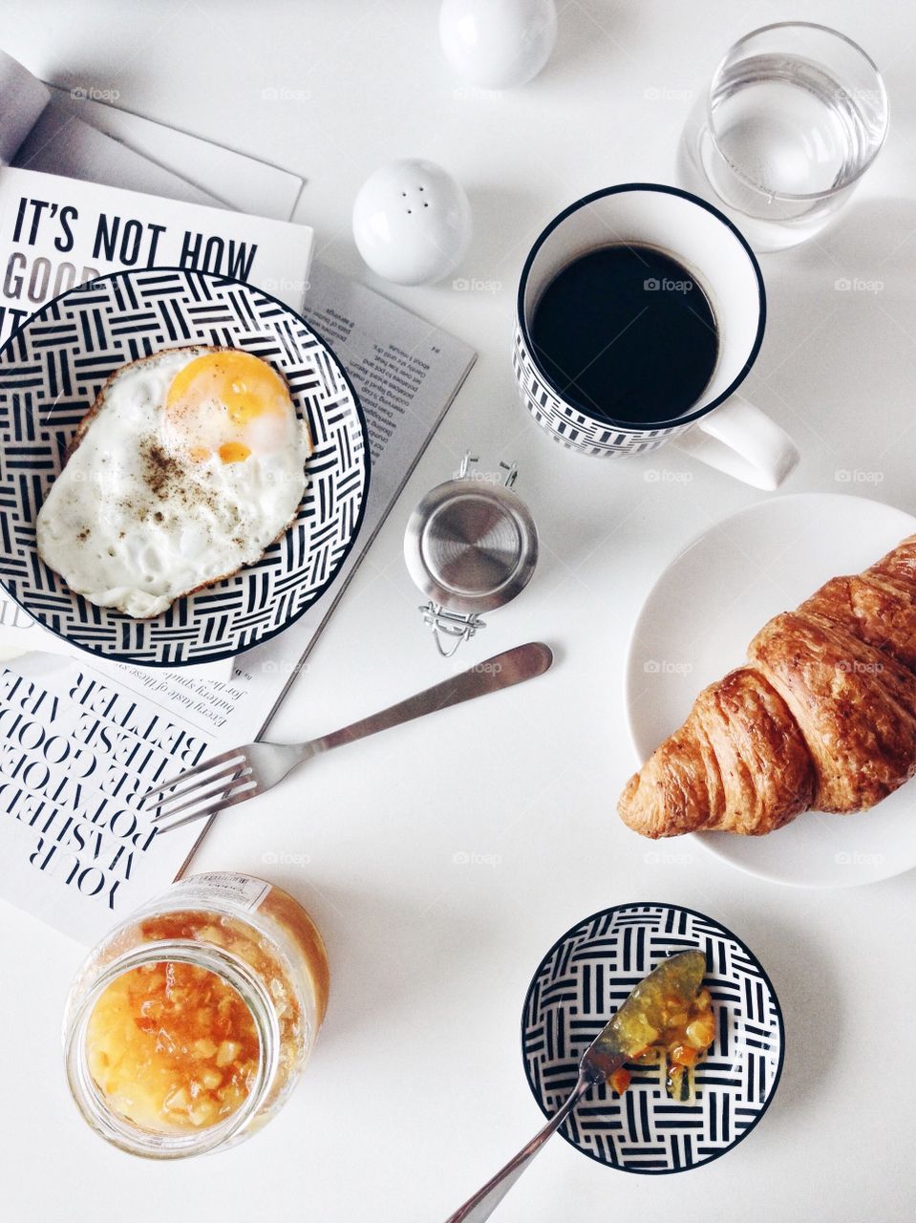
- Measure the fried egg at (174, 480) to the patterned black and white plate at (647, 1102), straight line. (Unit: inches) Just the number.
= 12.4
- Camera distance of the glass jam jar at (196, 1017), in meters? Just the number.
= 0.478
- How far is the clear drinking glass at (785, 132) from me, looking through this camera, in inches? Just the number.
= 21.0
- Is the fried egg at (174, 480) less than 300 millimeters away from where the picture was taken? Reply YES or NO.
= NO
